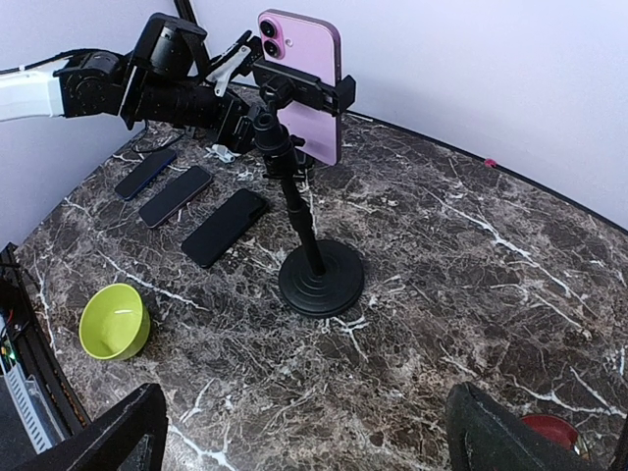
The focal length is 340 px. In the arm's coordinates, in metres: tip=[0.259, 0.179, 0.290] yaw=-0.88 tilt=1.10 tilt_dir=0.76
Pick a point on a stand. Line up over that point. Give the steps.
Stand: at (321, 275)
Where the gripper would land: (341, 441)
Gap right in the image ≈ -0.016 m
Gap up in the image ≈ 0.201 m
Image right, in the arm's axes = (cos(yaw), sin(yaw)) = (cos(-0.88), sin(-0.88)) = (0.637, -0.771)
Image up, in the arm's axes = (-sin(yaw), cos(yaw)) = (0.771, 0.637)
Move = gap right × image right + gap up × image up = -0.016 × (0.637, -0.771) + 0.201 × (0.771, 0.637) = (0.145, 0.140) m
Goal = tip + move = (0.259, 0.179) + (0.145, 0.140) = (0.404, 0.319) m
Length of the move = √(0.145² + 0.140²) = 0.202 m
Lined up before the move (within 0.02 m)? 0.202 ≥ 0.02, so no
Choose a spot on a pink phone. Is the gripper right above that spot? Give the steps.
Pink phone: at (301, 43)
Where the gripper would land: (341, 441)
Gap right in the image ≈ 0.000 m
Gap up in the image ≈ 0.223 m
Image right, in the arm's axes = (cos(yaw), sin(yaw)) = (cos(-0.88), sin(-0.88)) = (0.637, -0.771)
Image up, in the arm's axes = (-sin(yaw), cos(yaw)) = (0.771, 0.637)
Move = gap right × image right + gap up × image up = 0.000 × (0.637, -0.771) + 0.223 × (0.771, 0.637) = (0.172, 0.142) m
Goal = tip + move = (0.259, 0.179) + (0.172, 0.142) = (0.431, 0.321) m
Length of the move = √(0.172² + 0.142²) = 0.223 m
Lined up (within 0.02 m)? 0.223 ≥ 0.02, so no
